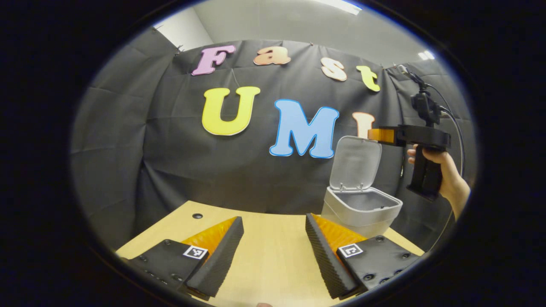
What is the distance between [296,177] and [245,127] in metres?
0.399

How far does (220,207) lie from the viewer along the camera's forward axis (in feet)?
2.388

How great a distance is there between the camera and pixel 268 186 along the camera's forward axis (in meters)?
0.708

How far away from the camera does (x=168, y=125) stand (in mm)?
664

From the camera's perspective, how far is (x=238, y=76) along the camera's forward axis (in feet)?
2.110

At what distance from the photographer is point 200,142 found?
0.681 metres

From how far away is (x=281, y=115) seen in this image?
2.137ft

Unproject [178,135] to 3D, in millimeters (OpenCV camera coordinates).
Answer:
(-553, -142, 673)

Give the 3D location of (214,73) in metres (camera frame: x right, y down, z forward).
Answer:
(-0.353, -0.583, 0.641)

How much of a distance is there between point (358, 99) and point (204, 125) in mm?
908

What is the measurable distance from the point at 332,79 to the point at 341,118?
0.280 meters

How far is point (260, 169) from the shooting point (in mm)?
699

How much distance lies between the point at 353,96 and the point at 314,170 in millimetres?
555

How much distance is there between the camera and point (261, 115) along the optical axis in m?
0.671

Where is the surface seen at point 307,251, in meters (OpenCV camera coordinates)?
(0.143, 0.426, 0.401)

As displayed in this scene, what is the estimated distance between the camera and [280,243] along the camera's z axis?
0.457m

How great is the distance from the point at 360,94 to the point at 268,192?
0.865 meters

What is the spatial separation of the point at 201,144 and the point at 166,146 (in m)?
0.283
